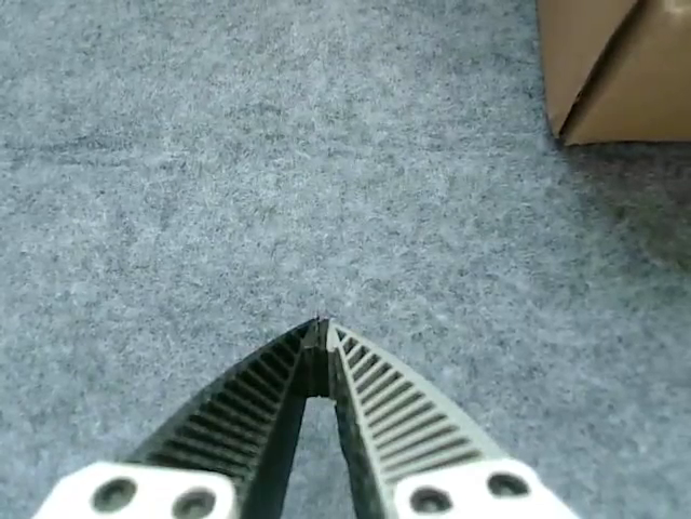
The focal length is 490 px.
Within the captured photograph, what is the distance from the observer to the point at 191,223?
0.158 m

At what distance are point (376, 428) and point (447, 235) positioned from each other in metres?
0.074

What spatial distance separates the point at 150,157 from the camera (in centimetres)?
16.7

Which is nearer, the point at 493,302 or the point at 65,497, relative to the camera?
the point at 65,497

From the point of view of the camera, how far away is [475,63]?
0.163 meters

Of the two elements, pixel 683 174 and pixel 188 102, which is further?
pixel 188 102

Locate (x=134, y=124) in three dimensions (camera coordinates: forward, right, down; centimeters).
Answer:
(17.2, -7.4, -4.7)

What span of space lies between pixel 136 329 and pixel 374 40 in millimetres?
124

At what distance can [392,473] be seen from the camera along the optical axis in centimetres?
7.9

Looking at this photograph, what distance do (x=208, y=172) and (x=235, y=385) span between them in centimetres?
8.6

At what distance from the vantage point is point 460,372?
13.7 cm

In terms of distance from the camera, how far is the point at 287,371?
4.28 inches

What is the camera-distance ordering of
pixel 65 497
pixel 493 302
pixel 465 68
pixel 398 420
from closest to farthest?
pixel 65 497 < pixel 398 420 < pixel 493 302 < pixel 465 68

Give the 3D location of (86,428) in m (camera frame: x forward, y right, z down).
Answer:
(0.145, -0.076, 0.050)

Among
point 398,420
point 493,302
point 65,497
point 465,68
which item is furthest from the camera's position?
point 465,68

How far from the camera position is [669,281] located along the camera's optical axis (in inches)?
5.40

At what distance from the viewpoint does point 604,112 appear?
13.0 centimetres

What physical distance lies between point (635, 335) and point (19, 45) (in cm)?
23.7

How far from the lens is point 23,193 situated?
170mm

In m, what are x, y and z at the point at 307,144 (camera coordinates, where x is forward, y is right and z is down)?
(0.162, -0.013, -0.038)

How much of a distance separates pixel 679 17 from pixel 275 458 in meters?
0.117

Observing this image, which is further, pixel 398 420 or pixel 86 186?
pixel 86 186

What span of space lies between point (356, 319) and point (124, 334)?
0.072 m
